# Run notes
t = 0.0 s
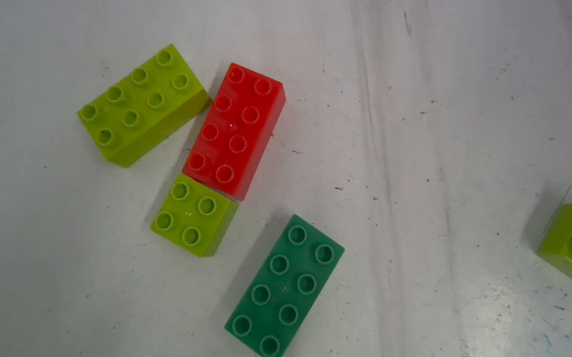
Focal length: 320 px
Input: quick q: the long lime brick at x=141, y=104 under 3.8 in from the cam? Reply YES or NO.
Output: NO.
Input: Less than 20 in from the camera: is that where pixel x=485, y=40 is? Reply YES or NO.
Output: YES.
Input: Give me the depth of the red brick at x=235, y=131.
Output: 6.7 in.
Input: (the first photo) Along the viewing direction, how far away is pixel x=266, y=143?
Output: 7.1 in.
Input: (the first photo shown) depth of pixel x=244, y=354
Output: 6.5 in.
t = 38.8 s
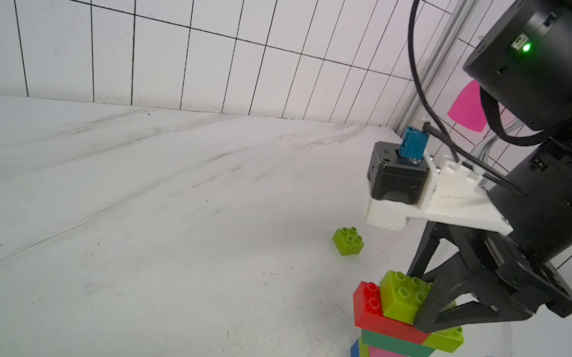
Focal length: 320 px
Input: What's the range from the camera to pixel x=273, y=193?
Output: 18.6 in.
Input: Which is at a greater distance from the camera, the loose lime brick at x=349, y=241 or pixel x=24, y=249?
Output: The loose lime brick at x=349, y=241.
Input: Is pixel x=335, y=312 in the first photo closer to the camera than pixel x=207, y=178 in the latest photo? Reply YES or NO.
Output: YES.
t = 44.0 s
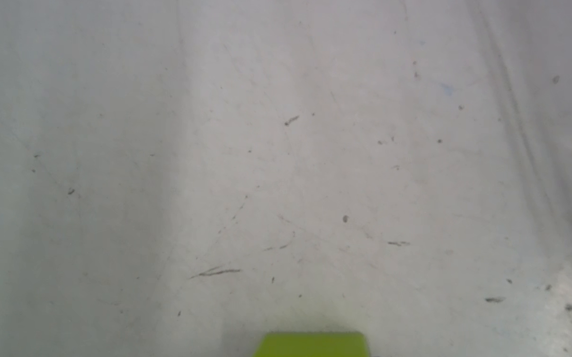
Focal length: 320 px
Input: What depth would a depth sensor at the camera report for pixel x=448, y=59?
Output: 3.7 in.
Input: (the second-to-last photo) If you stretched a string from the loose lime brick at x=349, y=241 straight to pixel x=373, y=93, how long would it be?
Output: 18.9 in.
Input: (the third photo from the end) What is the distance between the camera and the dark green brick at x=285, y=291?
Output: 6.0 in.
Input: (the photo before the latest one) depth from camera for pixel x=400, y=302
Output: 9.5 in.
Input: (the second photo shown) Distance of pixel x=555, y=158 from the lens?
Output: 7.4 in.
